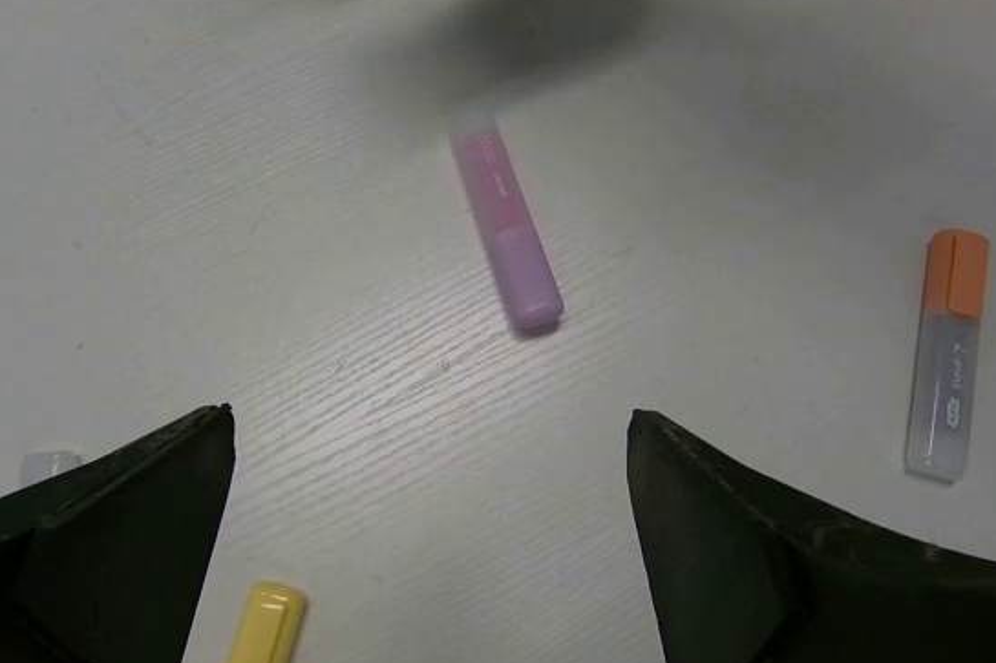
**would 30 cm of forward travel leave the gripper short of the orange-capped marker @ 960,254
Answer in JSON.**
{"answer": false}

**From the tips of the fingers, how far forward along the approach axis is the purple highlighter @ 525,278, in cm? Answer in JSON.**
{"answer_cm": 14.7}

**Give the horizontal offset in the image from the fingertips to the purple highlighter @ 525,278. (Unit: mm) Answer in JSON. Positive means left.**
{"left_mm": -37}

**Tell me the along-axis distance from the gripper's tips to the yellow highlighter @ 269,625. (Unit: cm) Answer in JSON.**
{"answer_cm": 1.3}

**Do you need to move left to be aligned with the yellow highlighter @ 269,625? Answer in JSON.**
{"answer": true}

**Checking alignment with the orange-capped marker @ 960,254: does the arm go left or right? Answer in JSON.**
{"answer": "right"}

